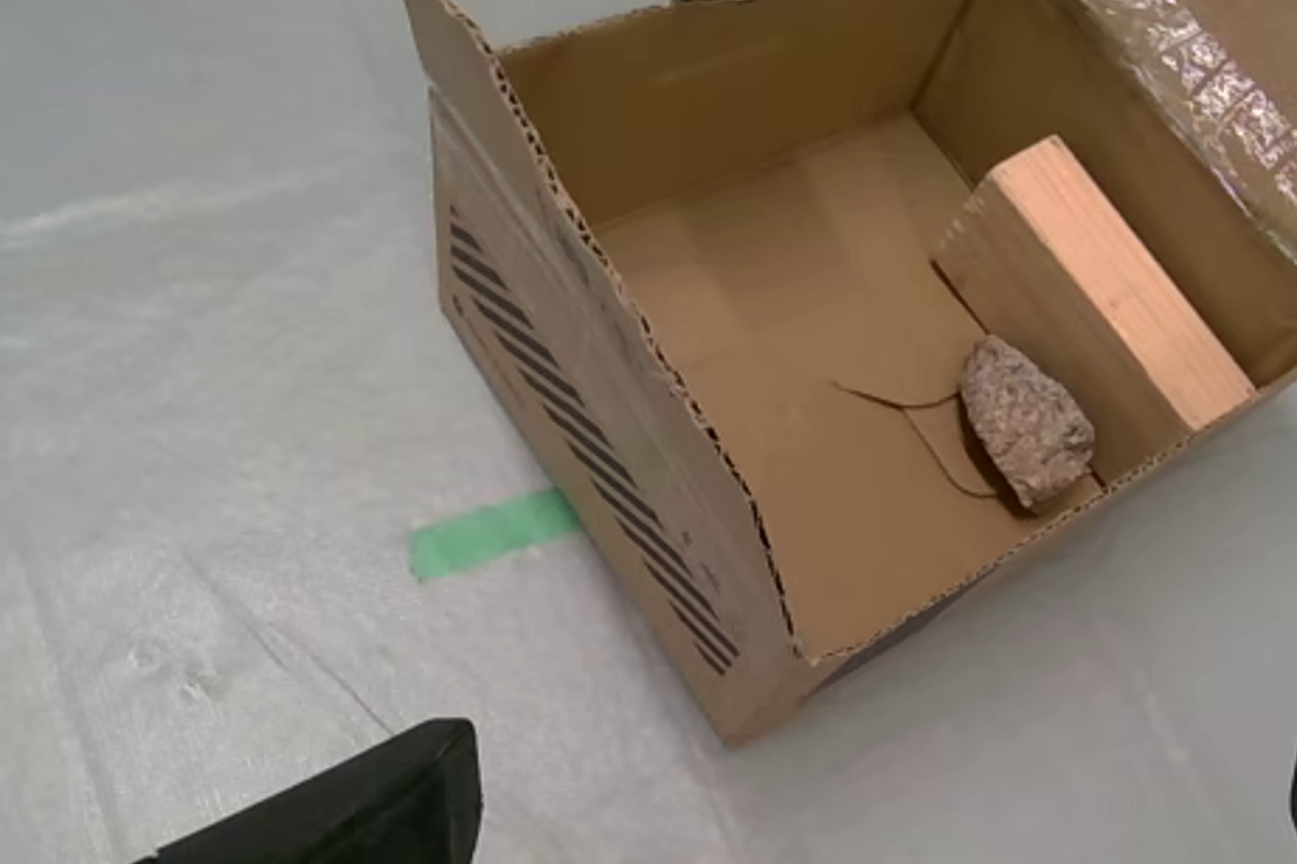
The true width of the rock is 1.6 inches.
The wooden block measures 2.3 inches across.
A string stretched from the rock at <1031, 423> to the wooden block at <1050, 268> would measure 2.3 inches.
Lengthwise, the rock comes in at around 2.7 inches.
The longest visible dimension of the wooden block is 4.9 inches.
